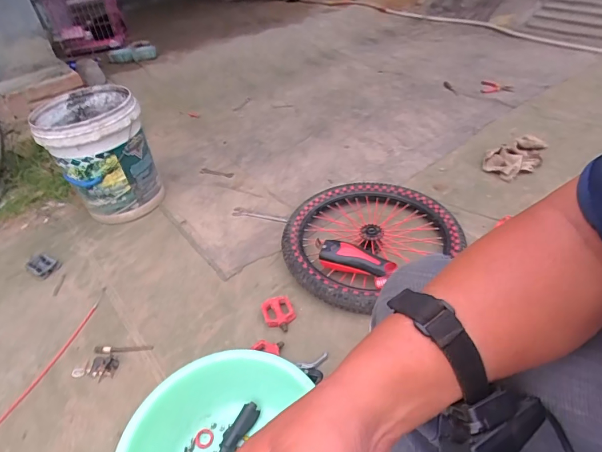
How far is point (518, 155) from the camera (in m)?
1.28
